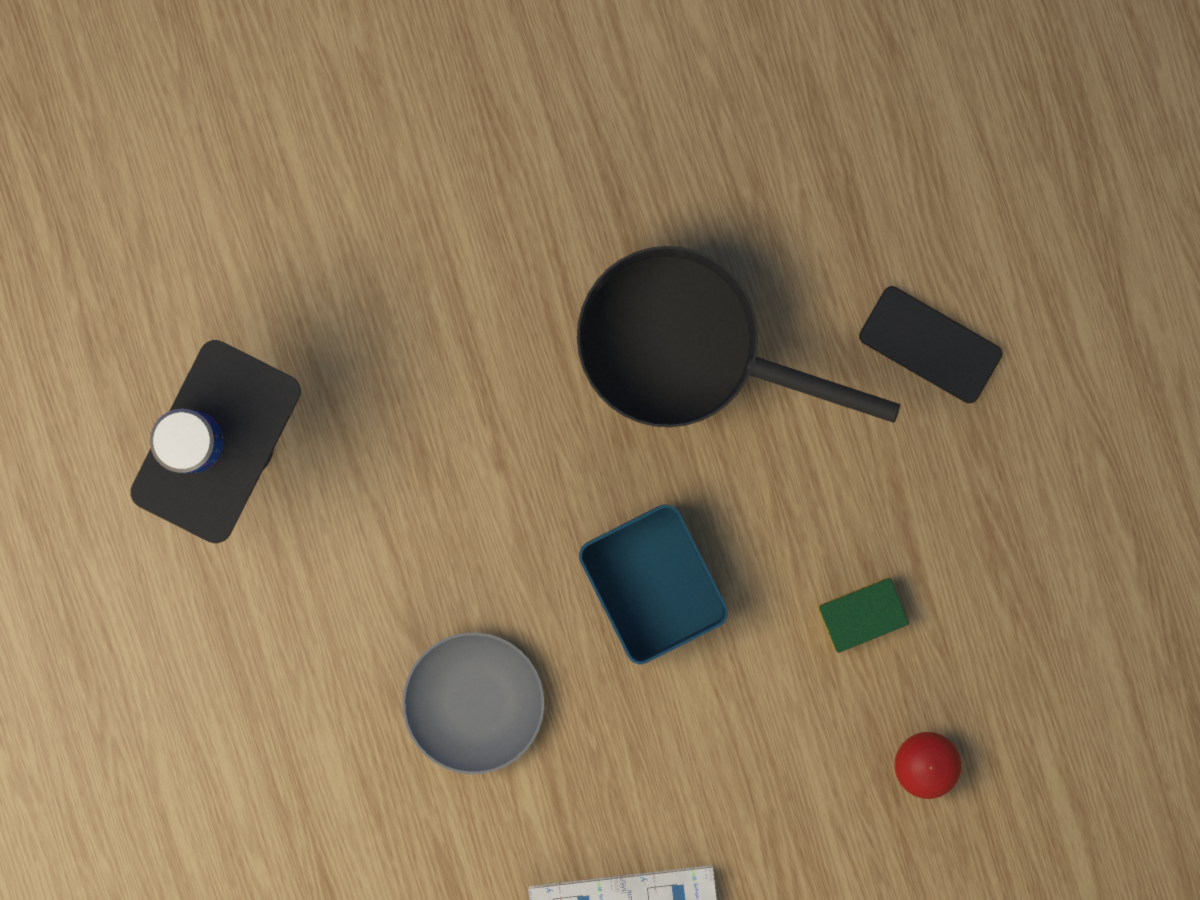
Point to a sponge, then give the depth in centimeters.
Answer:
[863, 615], 479.1 centimeters

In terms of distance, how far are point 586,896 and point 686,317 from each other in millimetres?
659

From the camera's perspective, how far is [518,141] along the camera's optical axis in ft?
15.851

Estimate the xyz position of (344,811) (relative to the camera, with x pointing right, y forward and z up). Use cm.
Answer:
(-28.8, 482.5, -40.7)

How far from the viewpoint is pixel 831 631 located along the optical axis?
479.1 centimetres

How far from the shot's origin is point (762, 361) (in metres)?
4.716

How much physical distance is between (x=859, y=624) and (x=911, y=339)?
1.071ft

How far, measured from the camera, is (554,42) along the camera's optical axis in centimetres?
483.2

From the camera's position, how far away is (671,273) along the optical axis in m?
4.826

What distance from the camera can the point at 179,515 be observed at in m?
4.540

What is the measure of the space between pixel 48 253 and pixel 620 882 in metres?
0.956

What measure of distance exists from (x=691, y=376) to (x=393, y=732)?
1.715 ft

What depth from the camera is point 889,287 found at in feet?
15.820

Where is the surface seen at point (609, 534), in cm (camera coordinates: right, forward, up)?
(1.0, 473.9, -9.3)

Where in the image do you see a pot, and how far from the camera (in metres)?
(684,342), 4.825 metres

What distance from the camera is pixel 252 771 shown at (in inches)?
189.98
